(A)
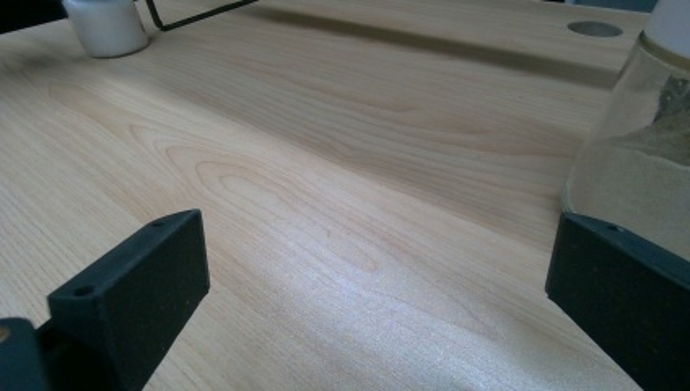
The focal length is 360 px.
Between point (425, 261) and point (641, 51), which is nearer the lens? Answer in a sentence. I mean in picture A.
Depth-wise, of point (641, 51) and point (425, 261), the nearer is point (641, 51).
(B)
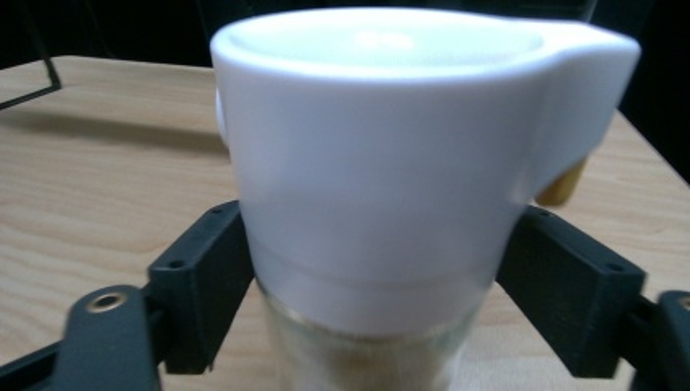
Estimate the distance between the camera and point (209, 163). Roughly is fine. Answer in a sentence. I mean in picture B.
The distance between the lens and point (209, 163) is 268 mm.
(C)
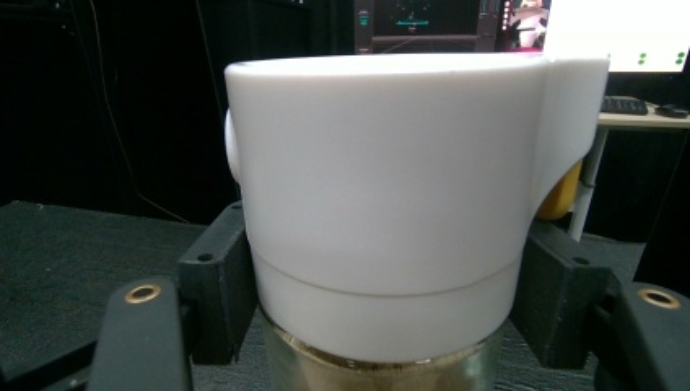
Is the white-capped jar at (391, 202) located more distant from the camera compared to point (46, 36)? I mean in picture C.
No
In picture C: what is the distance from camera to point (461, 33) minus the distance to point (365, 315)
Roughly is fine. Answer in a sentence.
The offset in depth of point (461, 33) relative to point (365, 315) is 1700 mm.
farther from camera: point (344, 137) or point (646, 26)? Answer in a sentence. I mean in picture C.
Of point (344, 137) and point (646, 26), the one sitting further away is point (646, 26).
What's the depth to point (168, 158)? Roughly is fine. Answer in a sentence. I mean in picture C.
Seen from the camera, point (168, 158) lies at a depth of 1342 mm.
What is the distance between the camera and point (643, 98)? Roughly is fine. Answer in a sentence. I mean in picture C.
The distance from the camera to point (643, 98) comes out to 1514 mm.
